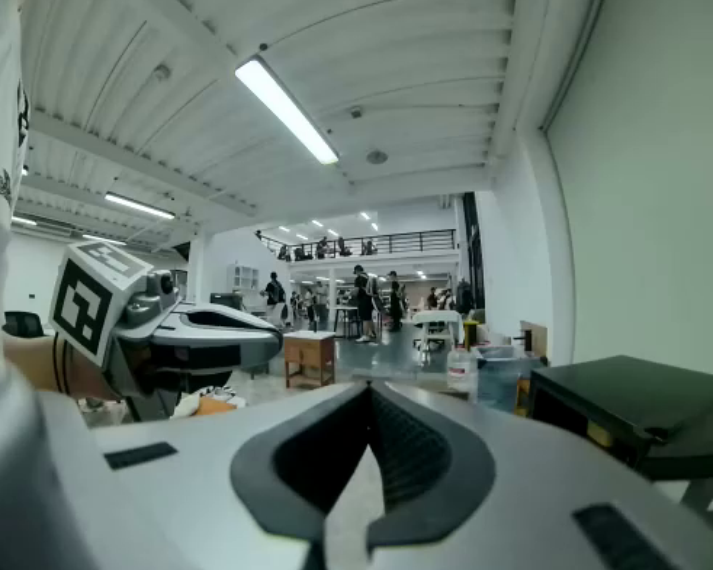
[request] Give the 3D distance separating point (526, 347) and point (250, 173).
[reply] Best guess: 3.75 meters.
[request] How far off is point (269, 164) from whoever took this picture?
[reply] Roughly 2.57 meters.
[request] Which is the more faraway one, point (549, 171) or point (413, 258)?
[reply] It's point (413, 258).
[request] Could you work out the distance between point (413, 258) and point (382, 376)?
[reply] approx 3.77 meters
